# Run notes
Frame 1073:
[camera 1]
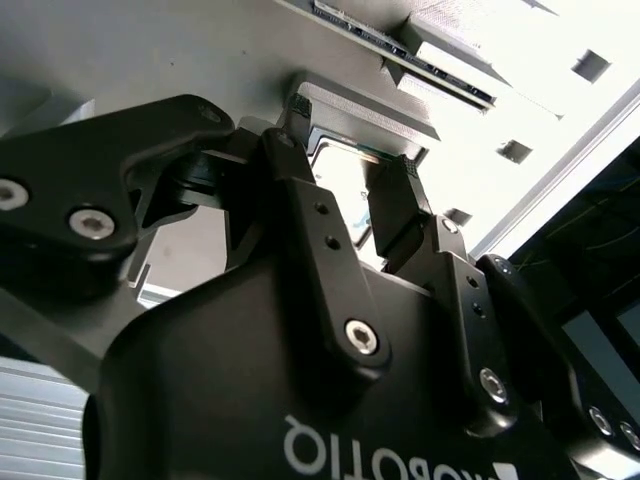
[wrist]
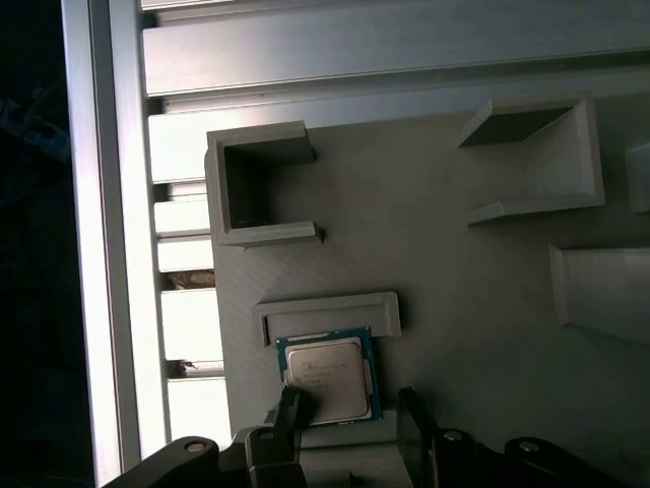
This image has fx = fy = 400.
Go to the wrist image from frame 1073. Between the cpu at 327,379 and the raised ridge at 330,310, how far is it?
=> 2.7 cm
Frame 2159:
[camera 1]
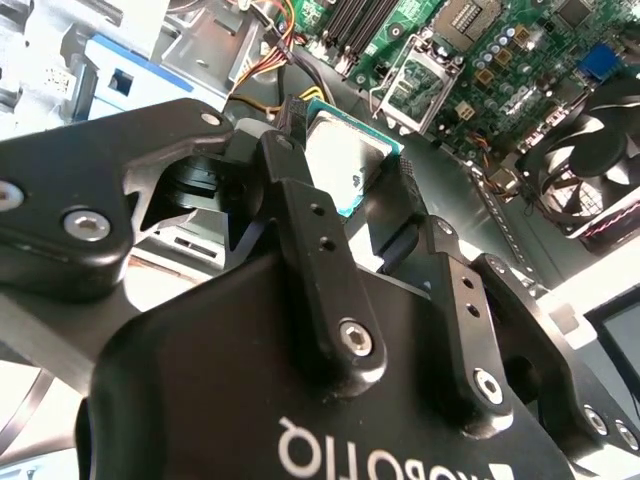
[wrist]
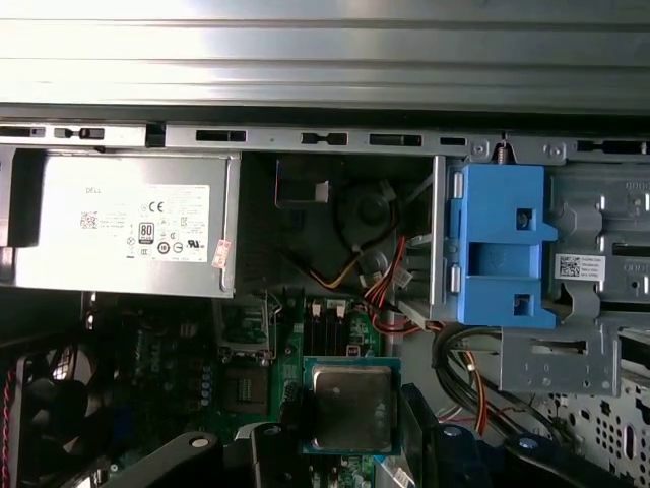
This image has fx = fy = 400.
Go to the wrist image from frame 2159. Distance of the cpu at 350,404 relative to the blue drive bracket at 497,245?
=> 11.4 cm
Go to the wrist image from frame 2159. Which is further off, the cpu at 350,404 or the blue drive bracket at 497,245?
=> the blue drive bracket
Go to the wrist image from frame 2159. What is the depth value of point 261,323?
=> 35.9 cm
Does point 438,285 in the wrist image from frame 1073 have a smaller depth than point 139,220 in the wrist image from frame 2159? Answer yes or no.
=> yes
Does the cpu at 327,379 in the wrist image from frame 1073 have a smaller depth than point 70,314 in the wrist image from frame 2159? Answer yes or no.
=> yes
